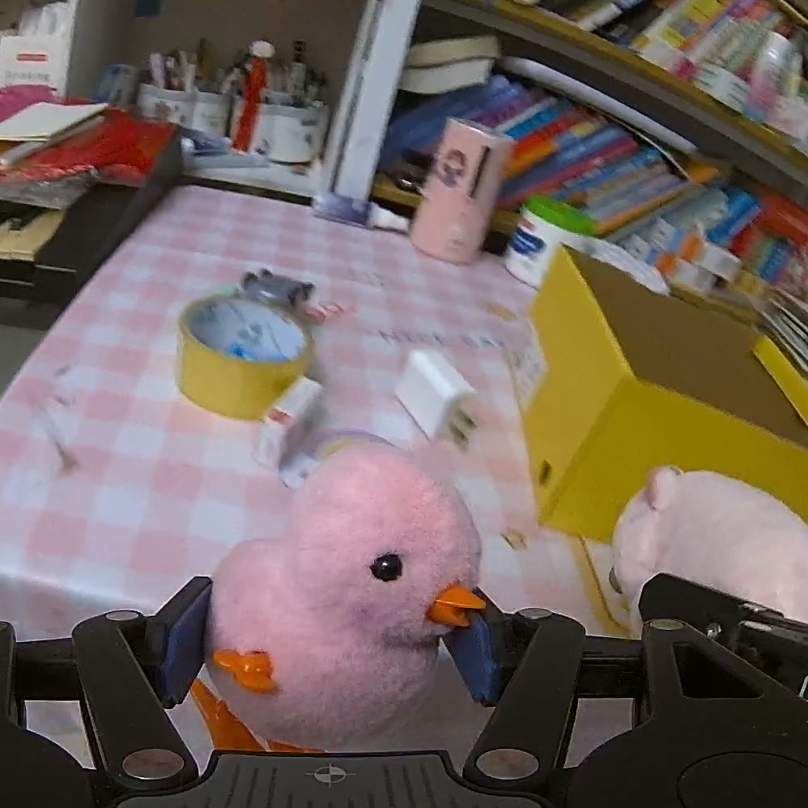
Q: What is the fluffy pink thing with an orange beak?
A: A plush toy chick
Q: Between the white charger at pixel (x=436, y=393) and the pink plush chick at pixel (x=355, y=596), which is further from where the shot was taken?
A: white charger
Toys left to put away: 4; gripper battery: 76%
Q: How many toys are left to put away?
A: 4 toys
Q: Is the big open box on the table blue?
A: No, it's yellow.
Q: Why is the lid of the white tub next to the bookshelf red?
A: The lid of the white tub is actually green, not red.
